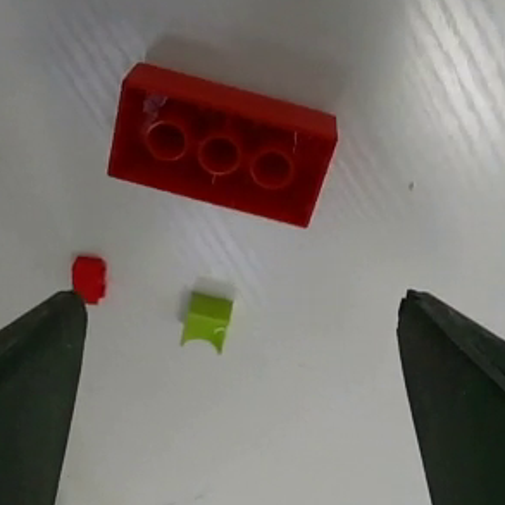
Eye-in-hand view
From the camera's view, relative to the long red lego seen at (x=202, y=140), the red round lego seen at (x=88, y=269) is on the left.
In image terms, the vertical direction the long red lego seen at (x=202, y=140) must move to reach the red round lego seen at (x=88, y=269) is down.
